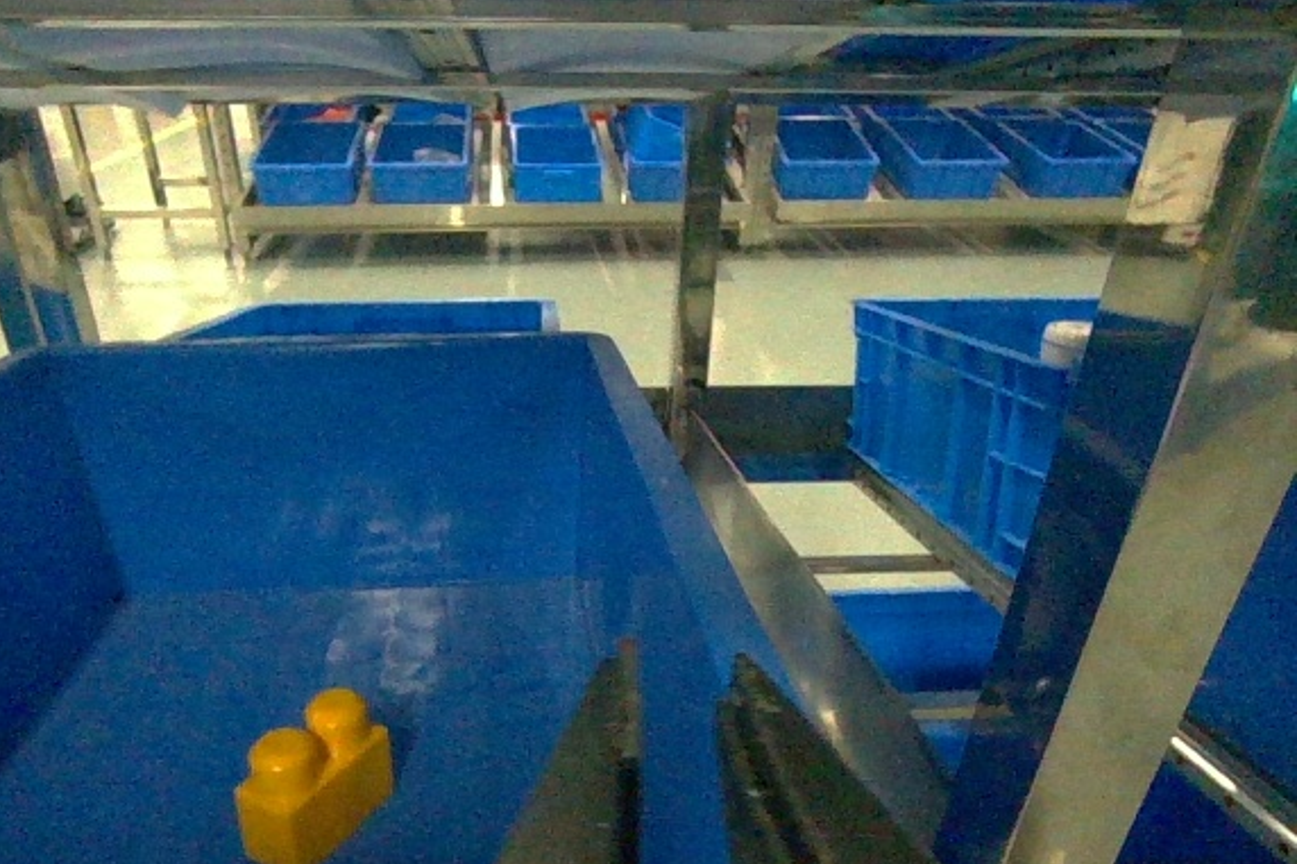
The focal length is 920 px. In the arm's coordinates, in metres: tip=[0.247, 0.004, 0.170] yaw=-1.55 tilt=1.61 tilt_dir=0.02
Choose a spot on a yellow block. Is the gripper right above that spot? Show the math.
Yellow block: pixel (316, 781)
Where the gripper would land: below the image
Gap right in the image ≈ -0.121 m
Gap up in the image ≈ 0.198 m
Image right, in the arm's axes = (cos(yaw), sin(yaw)) = (cos(-1.55), sin(-1.55)) = (0.021, -1.000)
Image up, in the arm's axes = (-sin(yaw), cos(yaw)) = (1.000, 0.021)
Move = gap right × image right + gap up × image up = -0.121 × (0.021, -1.000) + 0.198 × (1.000, 0.021) = (0.195, 0.125) m
New position = tip + move = (0.247, 0.004) + (0.195, 0.125) = (0.442, 0.129) m
Length of the move = √(0.195² + 0.125²) = 0.232 m
Lined up (within 0.02 m)? 0.232 ≥ 0.02, so no
